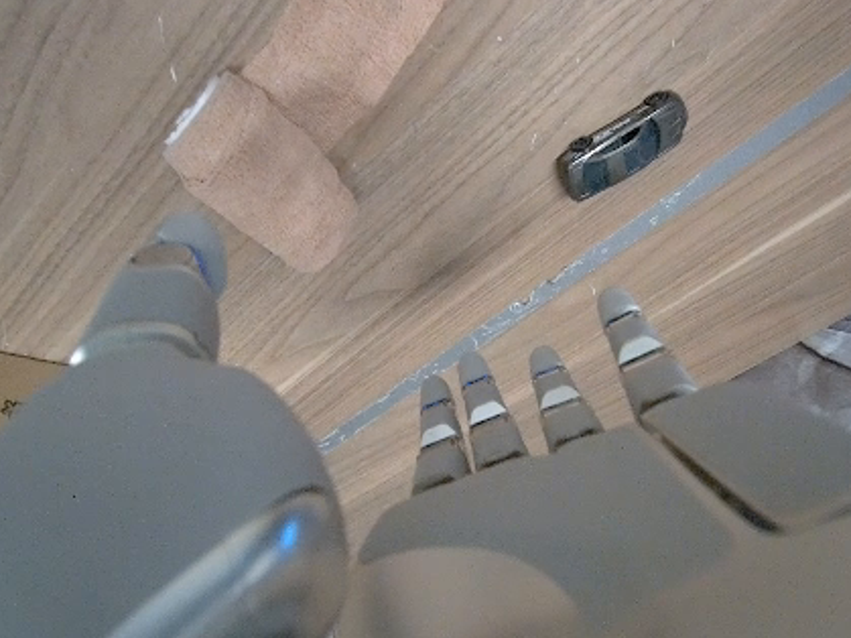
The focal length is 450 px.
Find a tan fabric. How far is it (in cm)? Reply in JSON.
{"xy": [254, 167], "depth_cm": 19.3}
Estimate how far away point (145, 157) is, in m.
0.224
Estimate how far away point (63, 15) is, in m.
0.184
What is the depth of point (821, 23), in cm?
25.1
